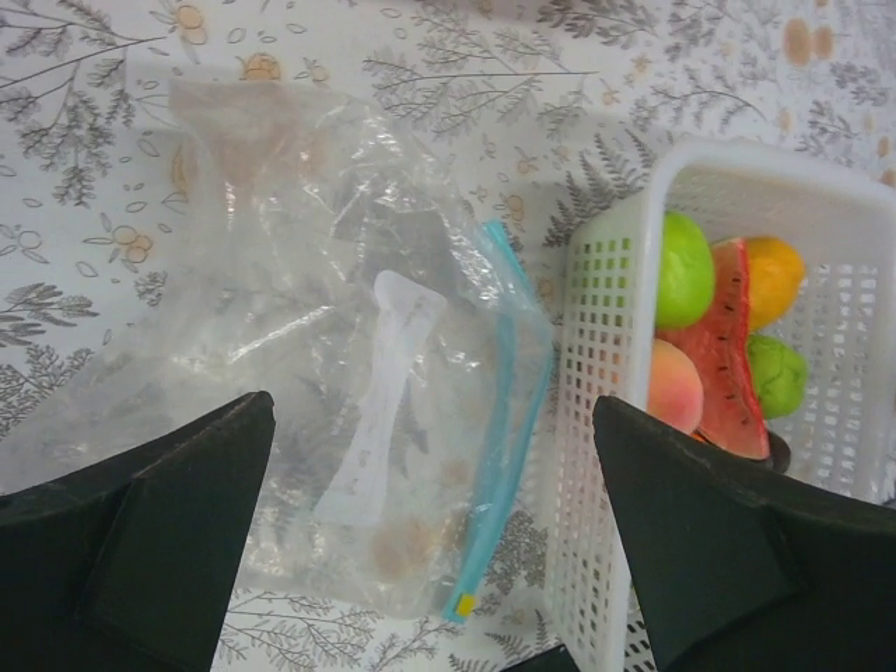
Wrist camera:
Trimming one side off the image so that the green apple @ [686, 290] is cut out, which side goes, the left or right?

right

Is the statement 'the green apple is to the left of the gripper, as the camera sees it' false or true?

false

